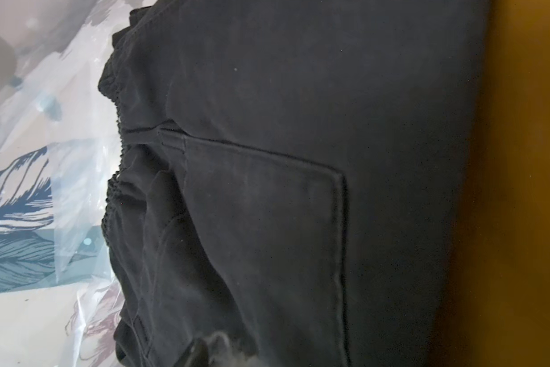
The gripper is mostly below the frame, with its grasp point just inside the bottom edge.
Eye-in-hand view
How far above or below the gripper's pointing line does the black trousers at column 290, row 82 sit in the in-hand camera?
Up: 74mm
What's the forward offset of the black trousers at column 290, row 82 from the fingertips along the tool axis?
17mm
